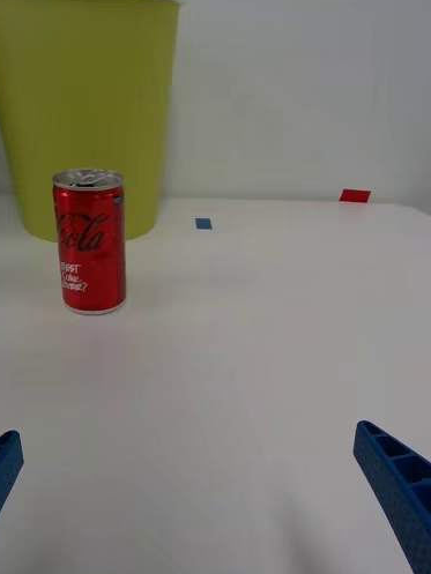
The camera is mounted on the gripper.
**Question:** Looking at this photo, what's the depth of the light green bin at (74,105)? Use cm. Leave out the unit.
**Answer:** 40.6

**Question:** Give the depth of the red can at (90,241) relative to the camera. Use cm. Leave out the unit.
**Answer:** 32.5

**Question:** From where the camera is, is the surface at (303,142) the more distant one compared to the surface at (389,408)? Return a boolean.
**Answer:** true

**Question:** Please determine how far apart the light green bin at (74,105) and the red can at (90,241) are. Use cm. Leave out the unit.
**Answer:** 15.8

**Question:** How far does the camera sit from the surface at (243,288)? Use cm. Leave out the unit.
**Answer:** 42.6

**Question:** What's farther from the viewpoint: the surface at (20,246) or the surface at (332,124)?
**Answer:** surface at (332,124)

